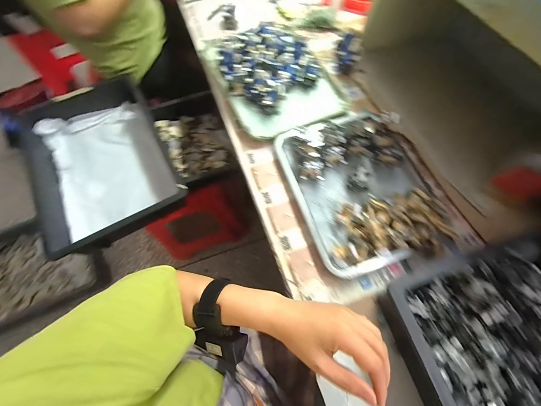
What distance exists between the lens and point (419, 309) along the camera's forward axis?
1.084ft

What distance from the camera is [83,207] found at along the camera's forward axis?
0.59 meters

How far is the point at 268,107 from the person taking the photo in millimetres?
511

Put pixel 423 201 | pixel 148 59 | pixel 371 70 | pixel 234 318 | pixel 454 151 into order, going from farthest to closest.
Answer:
pixel 148 59, pixel 371 70, pixel 454 151, pixel 423 201, pixel 234 318

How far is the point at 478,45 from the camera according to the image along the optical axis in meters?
0.50

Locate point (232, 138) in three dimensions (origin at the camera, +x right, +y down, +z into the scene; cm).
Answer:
(-8.4, -14.2, 51.0)

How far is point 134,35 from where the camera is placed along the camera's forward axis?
0.75 metres

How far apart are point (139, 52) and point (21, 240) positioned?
1046 millimetres

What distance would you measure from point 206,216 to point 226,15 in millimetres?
666

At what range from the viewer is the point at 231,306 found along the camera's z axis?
0.27 metres

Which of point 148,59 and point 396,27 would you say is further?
point 148,59

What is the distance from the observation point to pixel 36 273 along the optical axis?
107.3 cm

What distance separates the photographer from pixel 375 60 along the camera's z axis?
1.940ft

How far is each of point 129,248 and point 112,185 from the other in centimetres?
62.3

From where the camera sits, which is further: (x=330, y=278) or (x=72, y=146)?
(x=72, y=146)

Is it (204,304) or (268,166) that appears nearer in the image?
(204,304)

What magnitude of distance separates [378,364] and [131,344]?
21.6 centimetres

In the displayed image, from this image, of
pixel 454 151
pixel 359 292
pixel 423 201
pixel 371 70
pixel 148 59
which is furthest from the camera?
pixel 148 59

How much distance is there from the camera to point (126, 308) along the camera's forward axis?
217 mm

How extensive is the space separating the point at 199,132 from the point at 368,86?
1.740 feet

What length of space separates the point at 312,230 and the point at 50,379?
35.6 centimetres

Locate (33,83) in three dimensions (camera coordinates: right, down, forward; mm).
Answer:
(-1356, -682, 1323)

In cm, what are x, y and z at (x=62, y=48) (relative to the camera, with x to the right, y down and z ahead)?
(-104.1, -77.4, 115.6)
